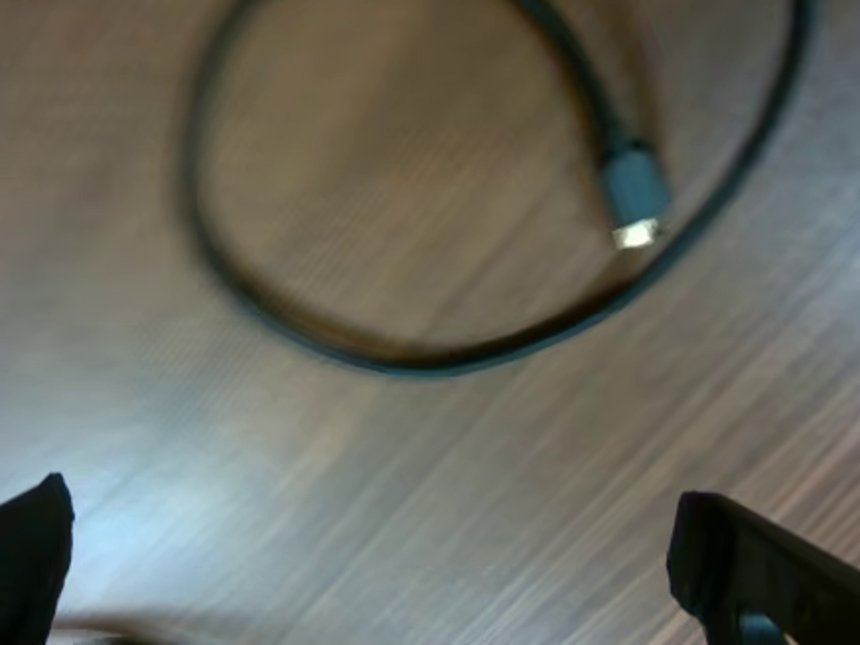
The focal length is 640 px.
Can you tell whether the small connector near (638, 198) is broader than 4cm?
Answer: No.
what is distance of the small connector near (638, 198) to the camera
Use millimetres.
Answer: 177mm.
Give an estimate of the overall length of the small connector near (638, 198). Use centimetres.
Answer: 2.9cm.
